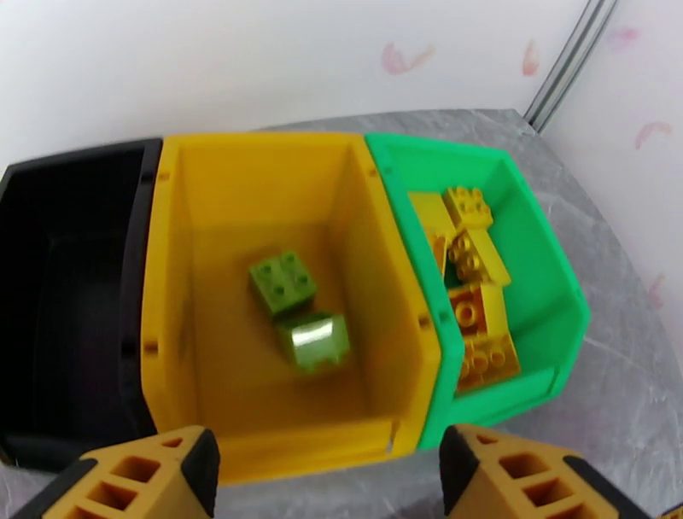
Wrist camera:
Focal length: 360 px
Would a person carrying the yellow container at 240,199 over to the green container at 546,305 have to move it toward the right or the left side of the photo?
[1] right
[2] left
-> [1] right
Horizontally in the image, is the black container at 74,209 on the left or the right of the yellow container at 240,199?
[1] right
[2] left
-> [2] left
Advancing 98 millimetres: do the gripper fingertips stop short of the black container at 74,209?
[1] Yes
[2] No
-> [1] Yes
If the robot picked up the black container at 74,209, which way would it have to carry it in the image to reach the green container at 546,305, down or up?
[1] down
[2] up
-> [1] down
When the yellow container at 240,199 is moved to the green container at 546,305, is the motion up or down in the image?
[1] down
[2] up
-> [1] down
